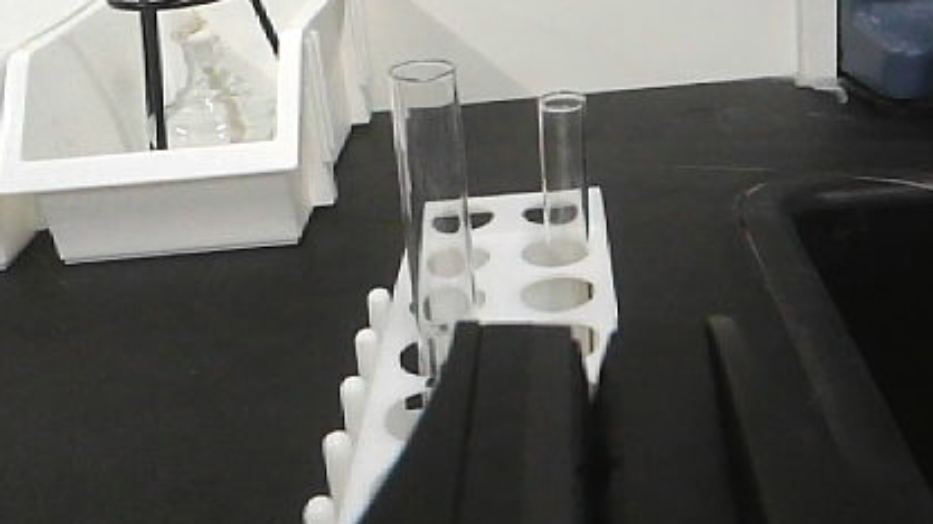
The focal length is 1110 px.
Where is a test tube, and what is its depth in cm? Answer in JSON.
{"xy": [560, 108], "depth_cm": 35.4}
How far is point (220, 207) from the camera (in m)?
0.591
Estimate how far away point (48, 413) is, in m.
0.470
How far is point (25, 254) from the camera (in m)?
0.621
